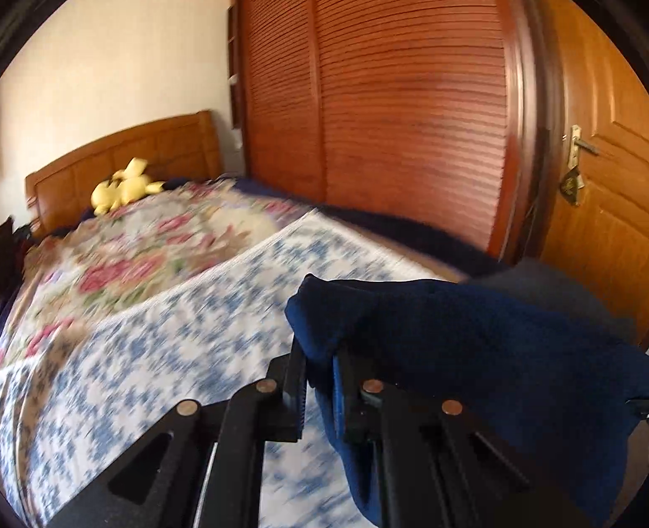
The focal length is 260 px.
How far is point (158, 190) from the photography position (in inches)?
46.68

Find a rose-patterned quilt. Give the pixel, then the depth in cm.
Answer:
[132, 258], 71.7 cm

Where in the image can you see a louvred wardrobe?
[405, 115]

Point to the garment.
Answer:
(468, 346)

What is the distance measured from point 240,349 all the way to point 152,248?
24.96 inches

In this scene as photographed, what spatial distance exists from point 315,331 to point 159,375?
387 millimetres

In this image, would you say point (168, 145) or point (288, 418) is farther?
point (168, 145)

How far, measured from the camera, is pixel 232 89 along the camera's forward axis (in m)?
1.47

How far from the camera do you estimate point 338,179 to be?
3.001 feet

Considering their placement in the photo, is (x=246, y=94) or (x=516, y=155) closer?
(x=516, y=155)

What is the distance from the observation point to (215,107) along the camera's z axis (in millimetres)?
1493

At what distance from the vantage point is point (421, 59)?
47.7 centimetres

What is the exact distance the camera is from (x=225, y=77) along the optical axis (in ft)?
4.68

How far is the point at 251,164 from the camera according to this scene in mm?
1470

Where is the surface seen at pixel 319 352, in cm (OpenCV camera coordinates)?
(-0.2, 3.5, 9.6)

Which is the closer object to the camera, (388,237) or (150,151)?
(388,237)

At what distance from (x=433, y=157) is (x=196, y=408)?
0.70 metres

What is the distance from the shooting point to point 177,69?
117.1 cm

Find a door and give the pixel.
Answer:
(606,178)

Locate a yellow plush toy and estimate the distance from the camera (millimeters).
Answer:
[120, 191], 1076 millimeters

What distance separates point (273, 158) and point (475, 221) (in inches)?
41.00

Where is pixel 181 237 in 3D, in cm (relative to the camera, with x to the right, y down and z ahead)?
(-50.4, -9.5, 80.7)
